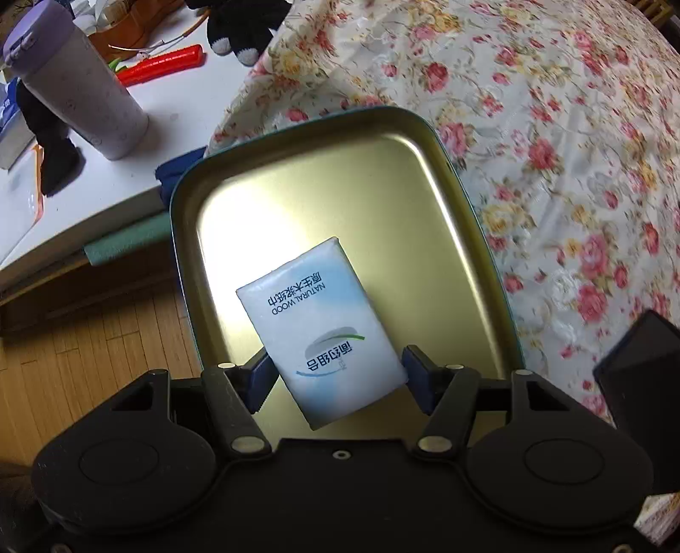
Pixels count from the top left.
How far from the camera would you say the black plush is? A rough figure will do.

The range from the camera to the black plush is 10 in.

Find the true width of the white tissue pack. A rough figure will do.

Width-wise, the white tissue pack comes in at 2 in.

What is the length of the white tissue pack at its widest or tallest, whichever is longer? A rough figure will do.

The actual length of the white tissue pack is close to 3 in.

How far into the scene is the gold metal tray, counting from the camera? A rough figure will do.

The gold metal tray lies at roughly 9 in from the camera.

